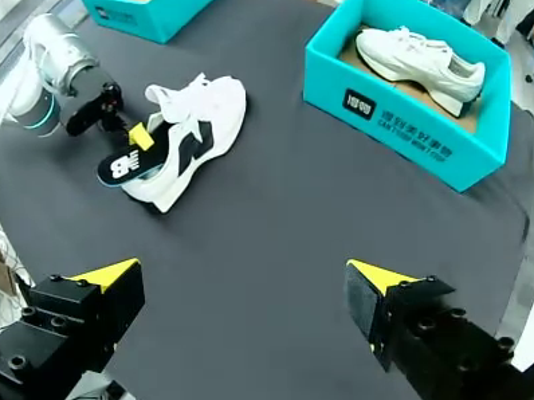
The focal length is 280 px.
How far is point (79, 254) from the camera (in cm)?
47.7
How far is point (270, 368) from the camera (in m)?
0.359
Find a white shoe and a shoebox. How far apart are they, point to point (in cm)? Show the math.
White shoe: at (204, 113), depth ≈ 47.4 cm
Shoebox: at (463, 148), depth ≈ 34.0 cm
Offset across the image ≈ 41.2 cm
Depth offset = 47.4 − 34.0 = 13.4 cm
Total distance = √(offset across the image² + depth offset²) = √(41.2² + 13.4²) = 43.3 cm
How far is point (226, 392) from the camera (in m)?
0.349
